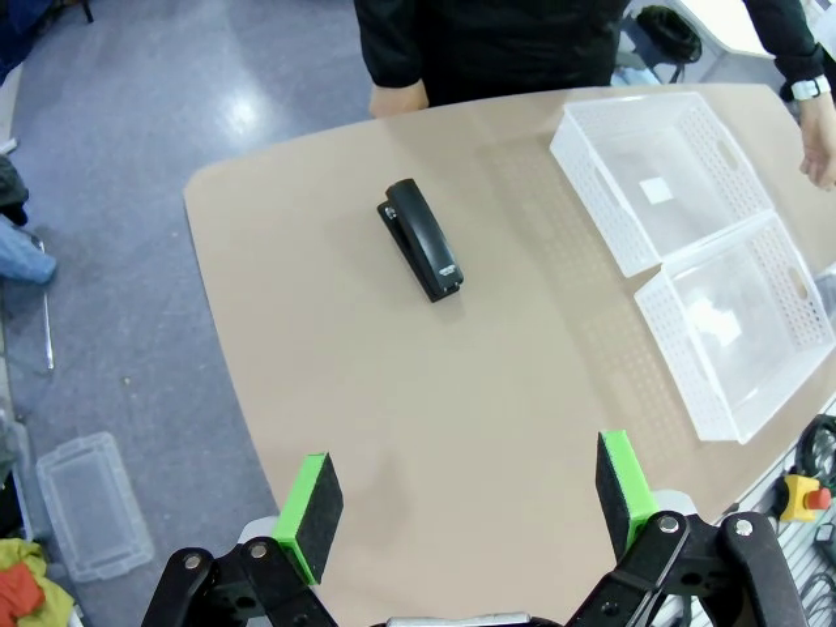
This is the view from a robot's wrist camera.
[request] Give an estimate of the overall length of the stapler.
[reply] about 11.7 centimeters
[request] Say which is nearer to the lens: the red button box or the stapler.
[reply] the stapler
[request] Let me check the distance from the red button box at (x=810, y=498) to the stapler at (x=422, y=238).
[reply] about 76.0 centimeters
